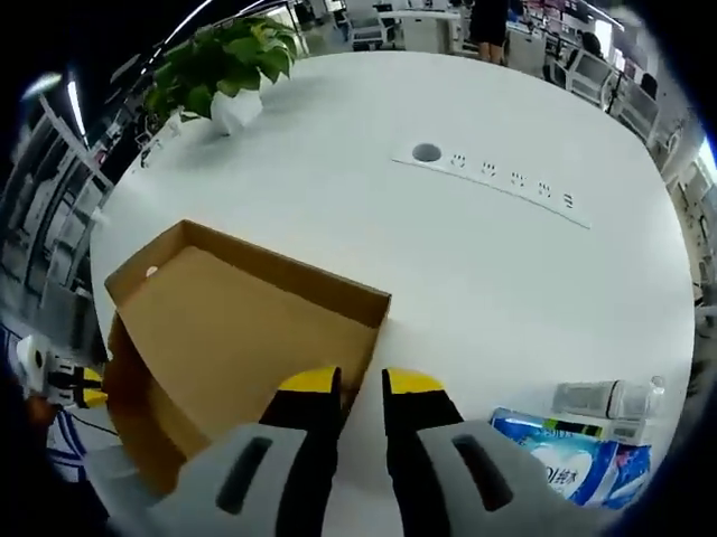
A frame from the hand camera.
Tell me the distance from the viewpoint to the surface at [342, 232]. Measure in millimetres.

257

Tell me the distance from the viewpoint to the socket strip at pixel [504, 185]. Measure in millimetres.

243

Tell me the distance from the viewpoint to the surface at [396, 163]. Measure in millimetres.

288

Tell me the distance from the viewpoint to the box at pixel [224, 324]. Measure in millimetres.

185

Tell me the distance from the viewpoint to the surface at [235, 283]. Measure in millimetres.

226

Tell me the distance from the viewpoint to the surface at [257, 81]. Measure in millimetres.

352

